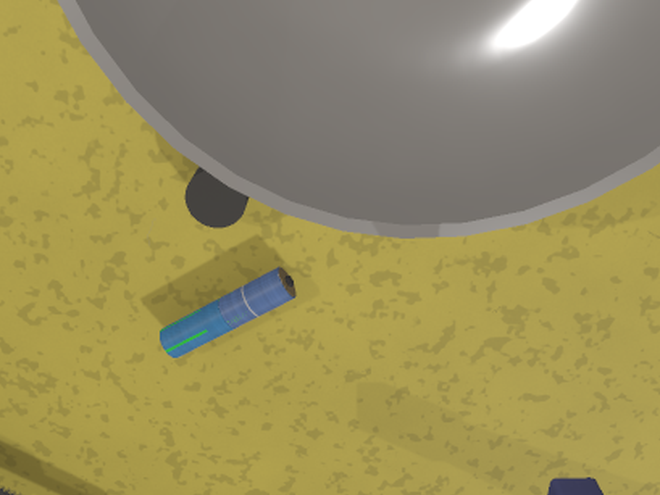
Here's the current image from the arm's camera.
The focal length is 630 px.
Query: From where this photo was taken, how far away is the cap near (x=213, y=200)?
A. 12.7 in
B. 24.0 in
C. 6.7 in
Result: C
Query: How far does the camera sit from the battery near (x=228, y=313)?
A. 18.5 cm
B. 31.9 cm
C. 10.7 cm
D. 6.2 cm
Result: A
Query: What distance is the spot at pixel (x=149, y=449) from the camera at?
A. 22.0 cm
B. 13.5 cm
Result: A
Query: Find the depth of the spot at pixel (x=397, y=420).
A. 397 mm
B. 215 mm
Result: B
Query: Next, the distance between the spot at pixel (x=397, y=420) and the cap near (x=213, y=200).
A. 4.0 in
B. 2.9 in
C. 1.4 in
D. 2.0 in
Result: A
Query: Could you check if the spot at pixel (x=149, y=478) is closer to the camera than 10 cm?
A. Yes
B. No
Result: B
